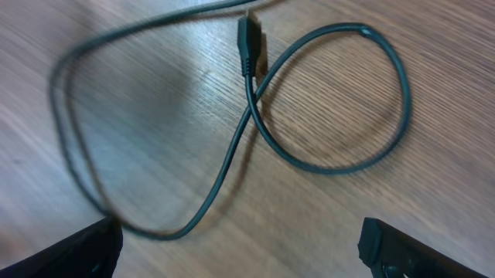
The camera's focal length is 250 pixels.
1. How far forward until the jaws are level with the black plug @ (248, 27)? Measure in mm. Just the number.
127
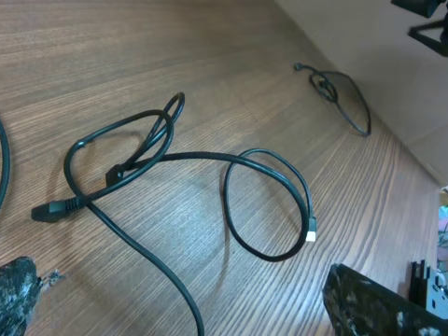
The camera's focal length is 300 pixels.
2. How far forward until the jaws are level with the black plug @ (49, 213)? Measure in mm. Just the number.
129
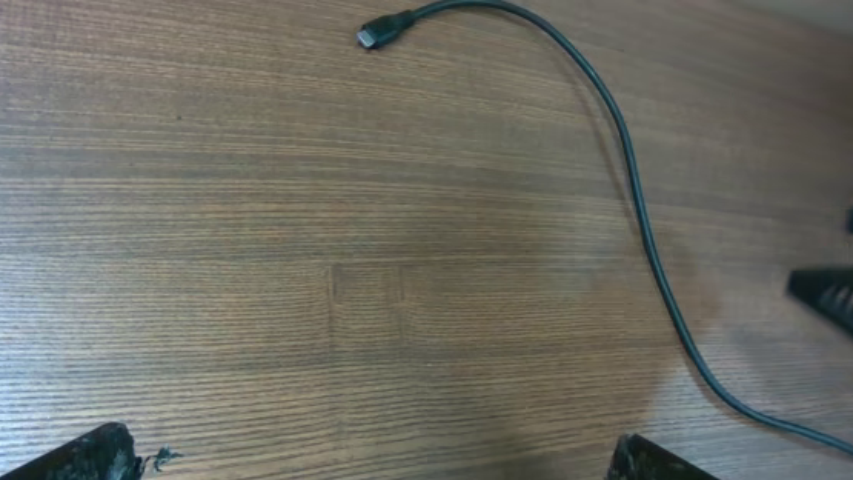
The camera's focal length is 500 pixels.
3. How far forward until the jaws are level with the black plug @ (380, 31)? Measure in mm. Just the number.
272
